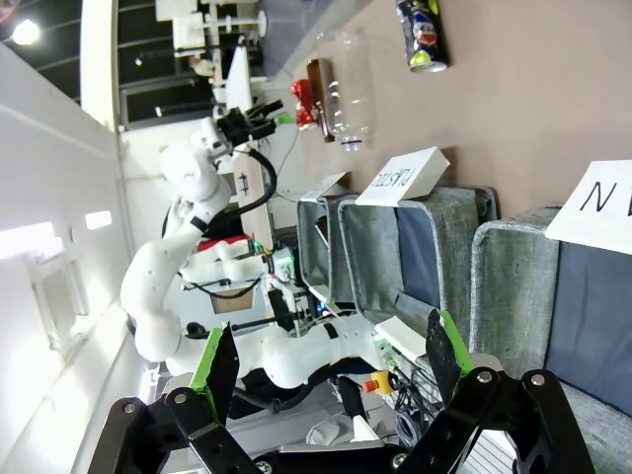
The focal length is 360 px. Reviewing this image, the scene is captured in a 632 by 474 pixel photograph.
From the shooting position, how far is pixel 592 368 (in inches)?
10.95

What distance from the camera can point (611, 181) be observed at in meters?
0.21

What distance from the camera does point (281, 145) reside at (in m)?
2.87

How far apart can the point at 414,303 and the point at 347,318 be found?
0.40 m

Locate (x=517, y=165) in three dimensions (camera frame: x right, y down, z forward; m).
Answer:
(0.225, -0.087, 0.352)

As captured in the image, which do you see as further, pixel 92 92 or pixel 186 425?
pixel 92 92

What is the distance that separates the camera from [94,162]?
12.926 feet

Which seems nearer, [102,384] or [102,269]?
[102,384]

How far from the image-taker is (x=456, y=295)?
38.7 centimetres

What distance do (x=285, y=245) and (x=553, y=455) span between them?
205.5 centimetres

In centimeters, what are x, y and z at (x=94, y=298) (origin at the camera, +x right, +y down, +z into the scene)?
(-227.3, 56.4, 319.1)

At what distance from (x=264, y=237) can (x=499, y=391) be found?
2121 millimetres

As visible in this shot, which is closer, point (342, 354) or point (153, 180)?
point (342, 354)

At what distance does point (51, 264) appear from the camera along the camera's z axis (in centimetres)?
241.0

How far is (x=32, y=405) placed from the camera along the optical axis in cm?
157.9

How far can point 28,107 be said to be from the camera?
7.182ft

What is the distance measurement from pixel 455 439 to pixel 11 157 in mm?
3038

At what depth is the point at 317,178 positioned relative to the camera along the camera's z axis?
39.48 inches

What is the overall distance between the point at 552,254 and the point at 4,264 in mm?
2659

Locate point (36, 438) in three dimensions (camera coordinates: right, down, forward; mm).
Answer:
(-1703, 1188, 1468)

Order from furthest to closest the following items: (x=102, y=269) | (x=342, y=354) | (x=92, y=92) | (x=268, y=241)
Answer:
1. (x=92, y=92)
2. (x=102, y=269)
3. (x=268, y=241)
4. (x=342, y=354)

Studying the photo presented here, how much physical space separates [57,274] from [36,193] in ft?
2.32

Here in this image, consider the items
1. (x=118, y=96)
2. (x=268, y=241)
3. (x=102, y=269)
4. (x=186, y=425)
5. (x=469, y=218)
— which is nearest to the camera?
(x=186, y=425)
